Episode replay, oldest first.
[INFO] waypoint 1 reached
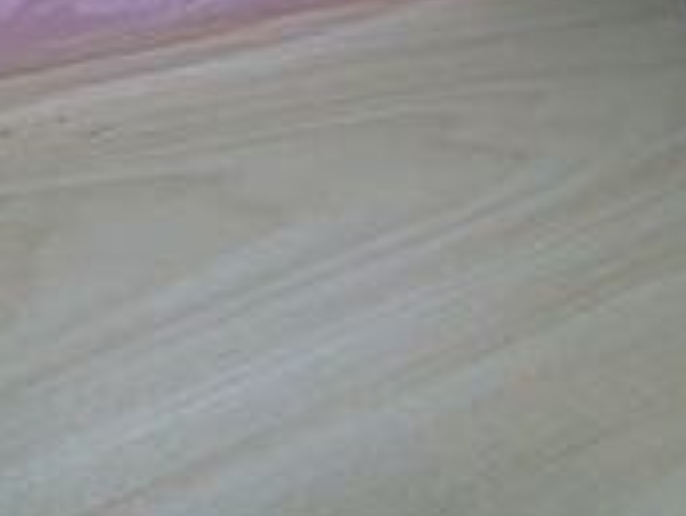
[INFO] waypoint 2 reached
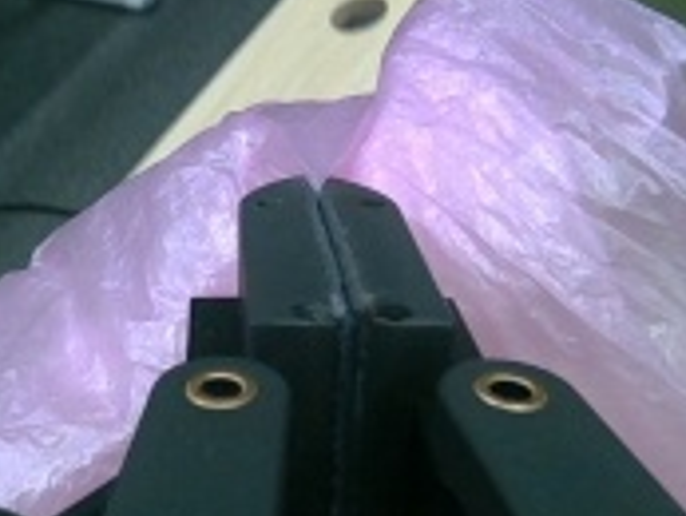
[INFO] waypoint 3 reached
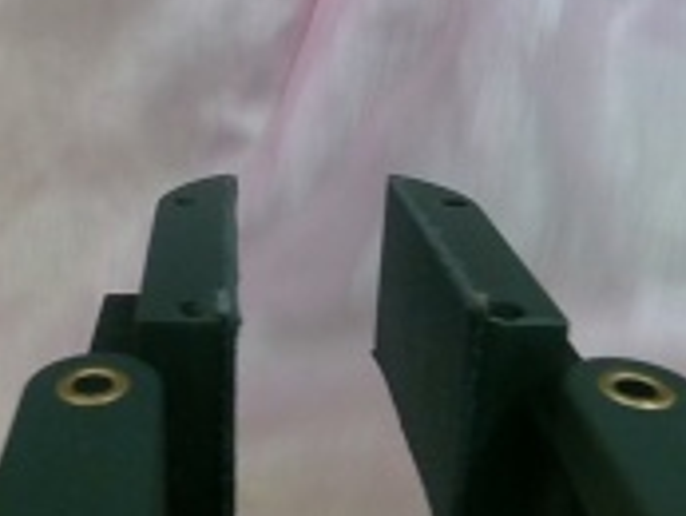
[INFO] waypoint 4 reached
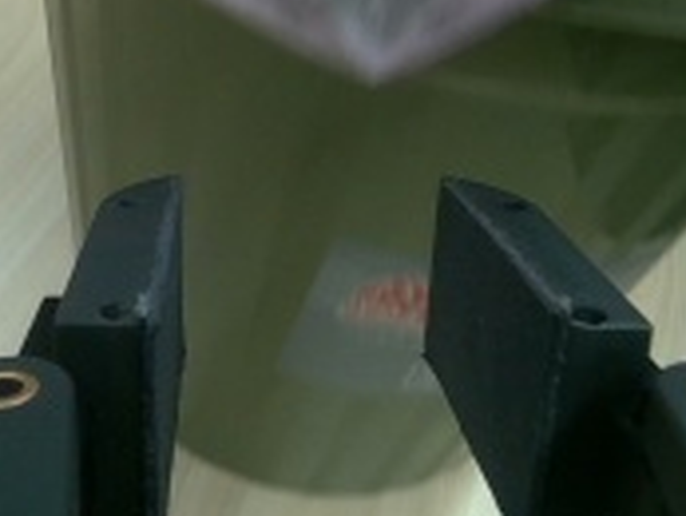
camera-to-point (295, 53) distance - 142 millimetres
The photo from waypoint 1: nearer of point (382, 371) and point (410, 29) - point (382, 371)
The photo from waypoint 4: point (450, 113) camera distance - 145 millimetres
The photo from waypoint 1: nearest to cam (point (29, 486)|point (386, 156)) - point (29, 486)
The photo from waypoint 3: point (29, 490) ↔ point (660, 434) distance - 47 millimetres
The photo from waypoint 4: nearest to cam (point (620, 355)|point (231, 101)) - point (620, 355)
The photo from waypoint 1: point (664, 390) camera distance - 190 millimetres
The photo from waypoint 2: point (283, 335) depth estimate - 80 millimetres
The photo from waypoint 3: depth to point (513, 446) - 82 millimetres
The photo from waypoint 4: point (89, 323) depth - 70 millimetres
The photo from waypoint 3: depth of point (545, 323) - 79 millimetres
